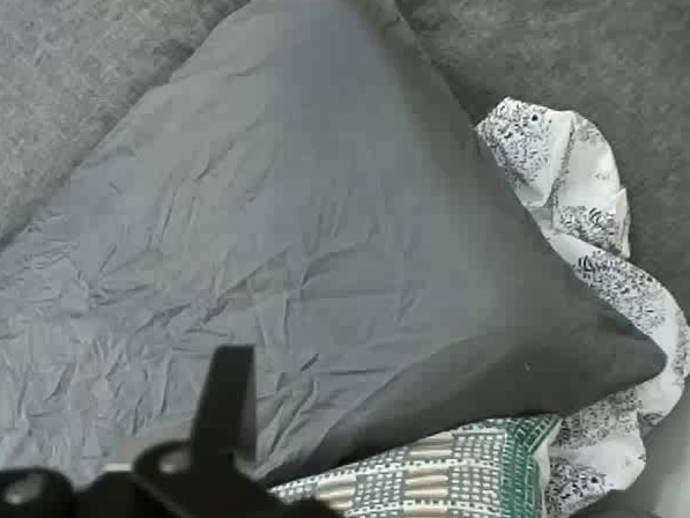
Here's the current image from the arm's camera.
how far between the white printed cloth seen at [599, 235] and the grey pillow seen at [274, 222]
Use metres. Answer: Best guess: 0.263 m.
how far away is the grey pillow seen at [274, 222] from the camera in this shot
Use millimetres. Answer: Estimated at 595 mm.
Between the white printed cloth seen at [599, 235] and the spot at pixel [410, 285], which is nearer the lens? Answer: That's the spot at pixel [410, 285].
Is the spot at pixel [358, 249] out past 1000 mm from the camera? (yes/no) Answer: no
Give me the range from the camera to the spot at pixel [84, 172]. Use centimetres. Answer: I'd estimate 73.7 cm.
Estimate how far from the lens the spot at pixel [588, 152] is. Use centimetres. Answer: The depth is 67.5 cm.
